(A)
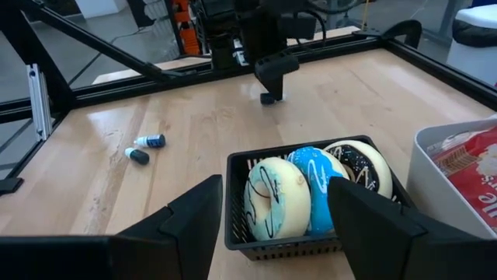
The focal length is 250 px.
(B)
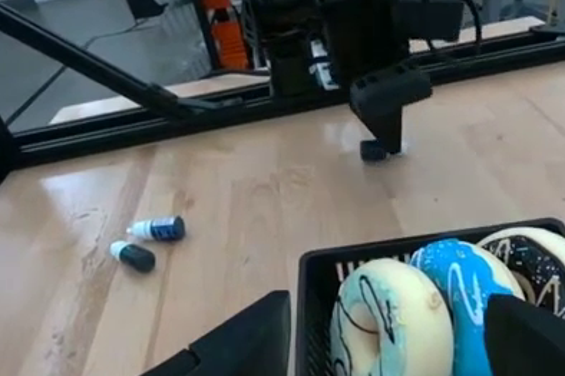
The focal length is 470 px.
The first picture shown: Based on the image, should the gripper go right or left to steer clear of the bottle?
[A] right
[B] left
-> [A] right
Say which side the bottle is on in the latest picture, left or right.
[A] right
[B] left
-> [B] left
